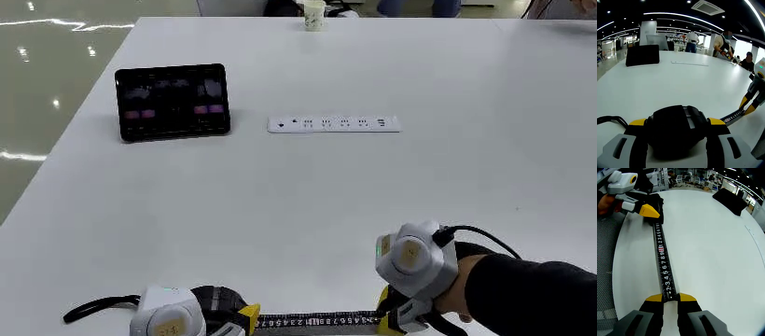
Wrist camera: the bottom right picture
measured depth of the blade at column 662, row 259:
0.130 m
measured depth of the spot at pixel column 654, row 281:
0.130 m
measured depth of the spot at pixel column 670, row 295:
0.098 m
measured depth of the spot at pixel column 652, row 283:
0.129 m
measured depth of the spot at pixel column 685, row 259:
0.157 m
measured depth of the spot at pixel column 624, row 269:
0.133 m
